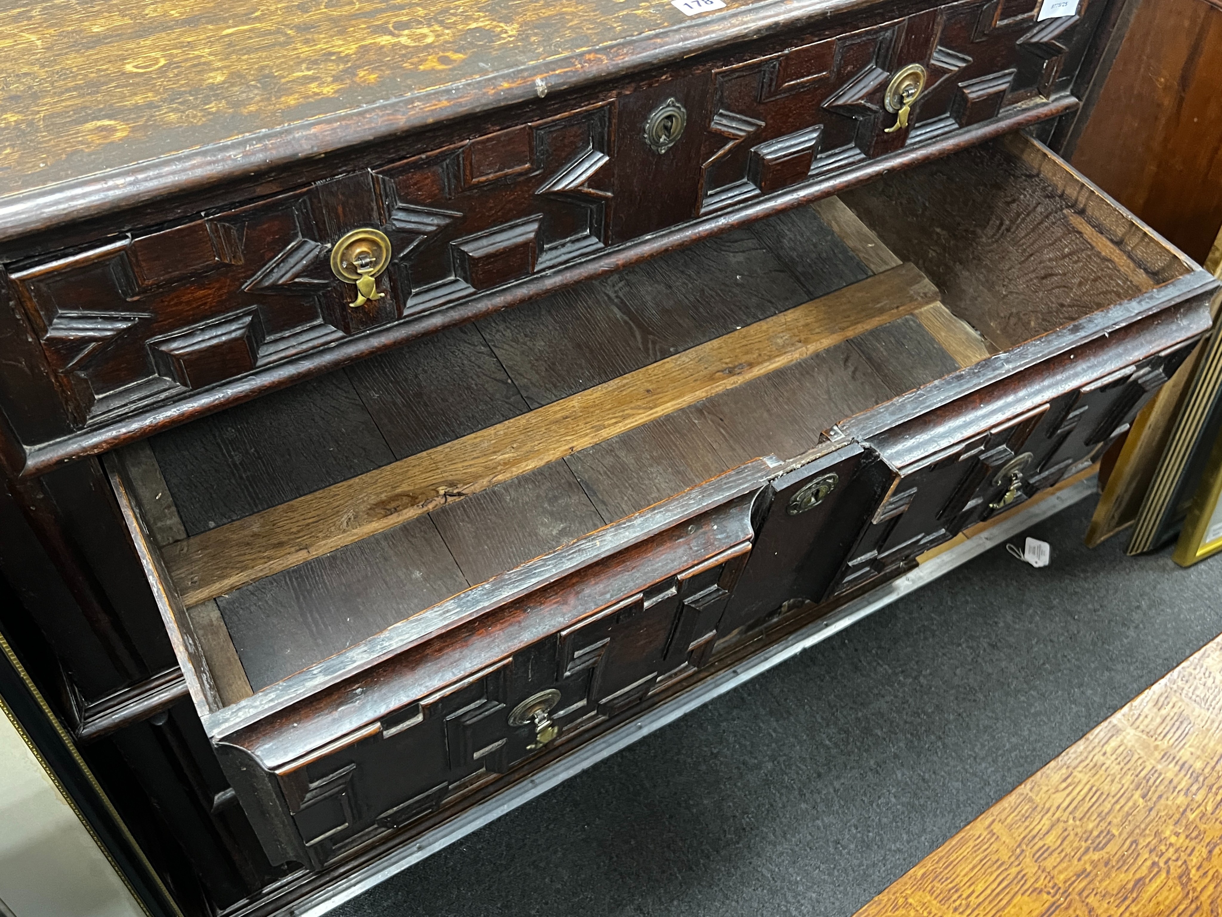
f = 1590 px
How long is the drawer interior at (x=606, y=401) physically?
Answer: About 90.9 cm.
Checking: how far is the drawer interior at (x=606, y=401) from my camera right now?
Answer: About 143.2 cm.
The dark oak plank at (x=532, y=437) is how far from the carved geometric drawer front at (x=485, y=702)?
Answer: About 34.7 cm.
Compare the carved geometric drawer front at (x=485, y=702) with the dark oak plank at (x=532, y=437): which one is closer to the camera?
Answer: The carved geometric drawer front.
